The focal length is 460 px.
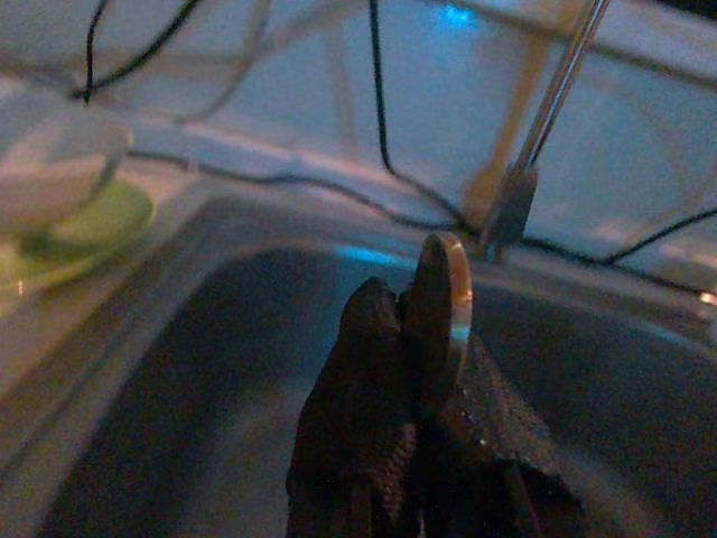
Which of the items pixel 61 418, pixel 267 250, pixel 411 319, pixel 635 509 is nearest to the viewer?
pixel 411 319

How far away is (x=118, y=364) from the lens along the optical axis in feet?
0.693

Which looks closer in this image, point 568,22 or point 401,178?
point 568,22

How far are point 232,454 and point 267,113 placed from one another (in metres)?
0.298

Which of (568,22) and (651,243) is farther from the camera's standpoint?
(651,243)

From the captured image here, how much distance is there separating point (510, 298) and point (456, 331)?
1.170 feet

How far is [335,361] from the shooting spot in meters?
0.070

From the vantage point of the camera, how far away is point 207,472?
338 millimetres

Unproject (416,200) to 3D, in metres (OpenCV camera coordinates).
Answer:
(0.057, -0.072, 0.441)

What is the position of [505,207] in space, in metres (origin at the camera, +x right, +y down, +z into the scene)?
(0.128, -0.057, 0.390)

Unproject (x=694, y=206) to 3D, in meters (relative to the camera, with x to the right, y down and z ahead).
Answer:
(0.347, -0.070, 0.460)

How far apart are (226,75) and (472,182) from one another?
0.806 feet

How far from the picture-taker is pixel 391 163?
0.432 metres

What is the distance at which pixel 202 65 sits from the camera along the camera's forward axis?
15.42 inches

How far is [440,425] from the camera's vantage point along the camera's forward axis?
6.1 centimetres

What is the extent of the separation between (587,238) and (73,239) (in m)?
0.464

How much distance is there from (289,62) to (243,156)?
0.098m

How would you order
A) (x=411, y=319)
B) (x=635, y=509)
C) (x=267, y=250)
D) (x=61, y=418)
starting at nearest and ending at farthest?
(x=411, y=319)
(x=61, y=418)
(x=267, y=250)
(x=635, y=509)

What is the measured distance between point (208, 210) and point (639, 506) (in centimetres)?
47.6

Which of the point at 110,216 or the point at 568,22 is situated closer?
the point at 110,216

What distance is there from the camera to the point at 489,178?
0.434m

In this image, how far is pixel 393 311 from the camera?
0.080m

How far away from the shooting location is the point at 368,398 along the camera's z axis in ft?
0.202
